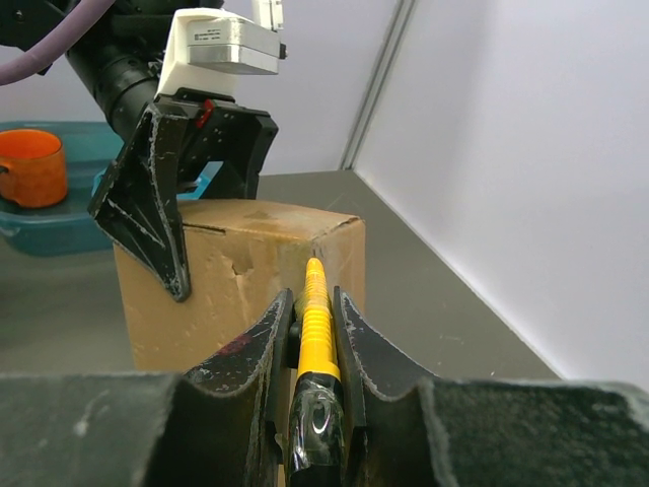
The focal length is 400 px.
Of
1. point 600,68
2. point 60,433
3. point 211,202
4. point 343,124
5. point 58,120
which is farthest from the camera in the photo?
point 343,124

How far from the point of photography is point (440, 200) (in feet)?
2.71

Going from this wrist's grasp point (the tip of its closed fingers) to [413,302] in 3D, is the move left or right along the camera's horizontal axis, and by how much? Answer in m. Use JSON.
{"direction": "right", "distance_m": 0.156}

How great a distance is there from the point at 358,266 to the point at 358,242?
16 millimetres

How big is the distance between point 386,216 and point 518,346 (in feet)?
1.20

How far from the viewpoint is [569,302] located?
652mm

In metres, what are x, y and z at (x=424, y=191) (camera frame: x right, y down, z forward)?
(0.216, -0.120, 0.857)

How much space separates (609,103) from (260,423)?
0.69m

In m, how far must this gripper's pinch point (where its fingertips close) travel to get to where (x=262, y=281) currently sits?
0.09

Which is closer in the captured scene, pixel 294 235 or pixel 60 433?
pixel 60 433

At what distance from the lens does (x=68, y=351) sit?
443 mm

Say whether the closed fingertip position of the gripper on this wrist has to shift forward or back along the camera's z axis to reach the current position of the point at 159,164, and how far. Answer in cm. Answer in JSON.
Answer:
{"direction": "forward", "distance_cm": 8.2}

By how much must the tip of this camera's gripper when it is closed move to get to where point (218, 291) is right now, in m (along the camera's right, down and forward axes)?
(-0.063, 0.008, 0.101)

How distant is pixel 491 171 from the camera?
72.7cm

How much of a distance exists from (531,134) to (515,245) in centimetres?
19.2

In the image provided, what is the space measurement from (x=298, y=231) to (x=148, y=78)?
16.0cm

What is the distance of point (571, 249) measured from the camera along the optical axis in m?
0.64

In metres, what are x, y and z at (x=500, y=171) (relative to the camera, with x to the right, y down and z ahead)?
(0.318, -0.135, 0.713)

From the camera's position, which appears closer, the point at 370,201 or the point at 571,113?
the point at 571,113

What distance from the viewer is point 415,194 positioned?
0.88 metres

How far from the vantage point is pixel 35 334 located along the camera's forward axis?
1.464 feet

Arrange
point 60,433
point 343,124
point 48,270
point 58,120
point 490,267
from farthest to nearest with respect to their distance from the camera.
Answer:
1. point 343,124
2. point 490,267
3. point 58,120
4. point 48,270
5. point 60,433

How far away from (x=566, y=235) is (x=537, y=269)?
7.6cm

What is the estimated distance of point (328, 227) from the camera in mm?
226

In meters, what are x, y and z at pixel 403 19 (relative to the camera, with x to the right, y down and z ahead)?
(0.162, -0.466, 0.809)

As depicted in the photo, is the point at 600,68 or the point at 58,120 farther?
the point at 58,120

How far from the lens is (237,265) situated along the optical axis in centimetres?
23.7
